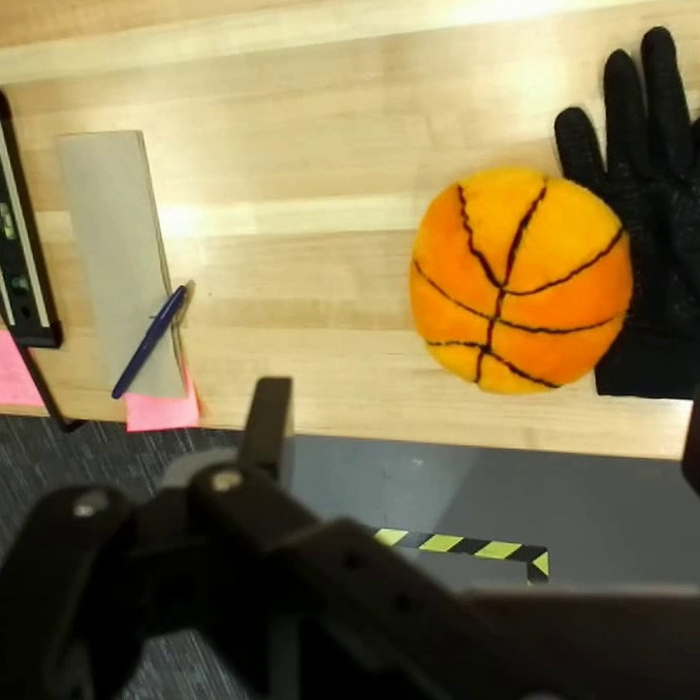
### To approach the orange ball near <521, 280> from the side away from the blue pen near <168, 311>, do I come in from the left or right, in the camera view?
right

### If the blue pen near <168, 311> is towed to the left on screen, is it being pulled toward the orange ball near <521, 280>?
no

